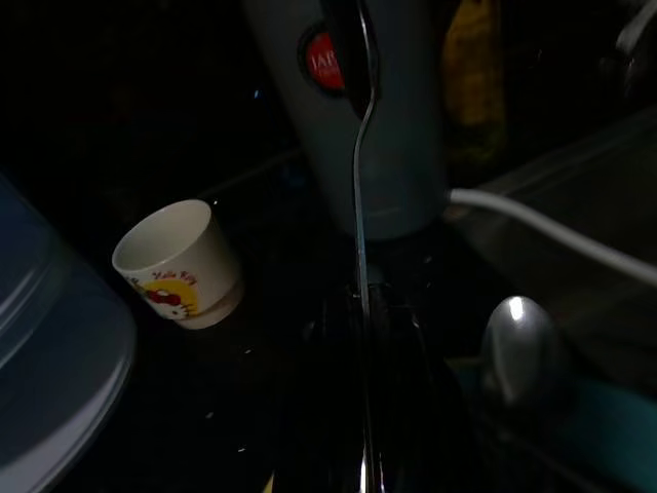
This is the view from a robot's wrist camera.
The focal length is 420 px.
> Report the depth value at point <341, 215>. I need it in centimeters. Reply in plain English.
It's about 36.1 cm away.
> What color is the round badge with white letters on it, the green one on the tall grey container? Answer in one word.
Red
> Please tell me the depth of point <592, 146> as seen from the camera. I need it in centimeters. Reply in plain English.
Its depth is about 40.4 cm.
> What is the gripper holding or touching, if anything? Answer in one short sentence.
It seems to be holding a thin, shiny metal utensil, though the gripper is hard to make out in the dark.
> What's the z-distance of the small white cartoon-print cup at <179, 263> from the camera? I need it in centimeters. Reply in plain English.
Approximately 29.9 cm.
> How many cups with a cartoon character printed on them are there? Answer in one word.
One
